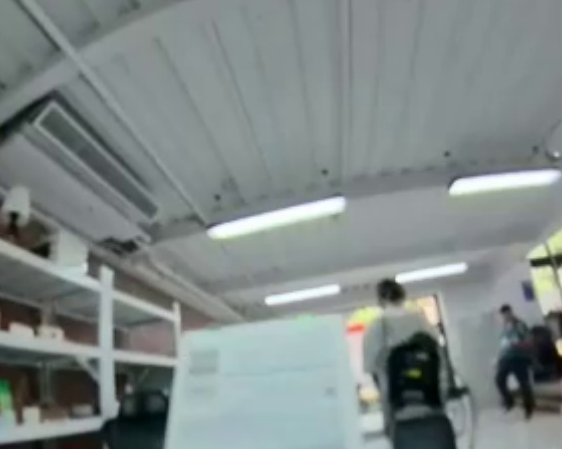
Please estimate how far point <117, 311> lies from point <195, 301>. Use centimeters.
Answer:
About 241.7 centimeters apart.
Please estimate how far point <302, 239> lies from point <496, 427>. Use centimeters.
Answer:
About 383.3 centimeters apart.
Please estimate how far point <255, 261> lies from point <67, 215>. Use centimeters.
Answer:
About 268.0 centimeters apart.
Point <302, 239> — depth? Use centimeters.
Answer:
The depth is 395.1 centimeters.
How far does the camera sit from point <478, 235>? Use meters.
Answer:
Point <478, 235> sits about 4.353 meters away.
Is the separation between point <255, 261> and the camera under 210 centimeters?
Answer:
No
